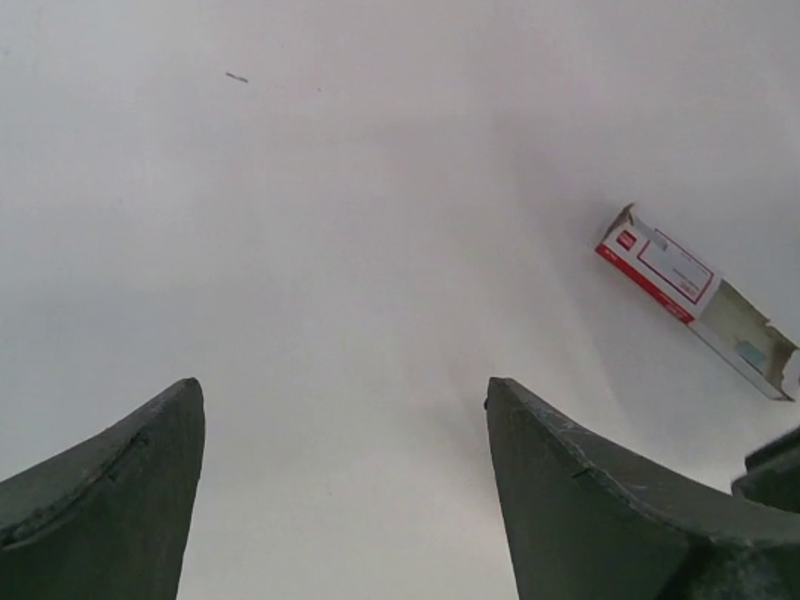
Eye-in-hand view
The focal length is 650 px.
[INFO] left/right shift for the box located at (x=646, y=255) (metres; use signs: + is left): -0.167
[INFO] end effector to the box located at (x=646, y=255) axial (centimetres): 17.6
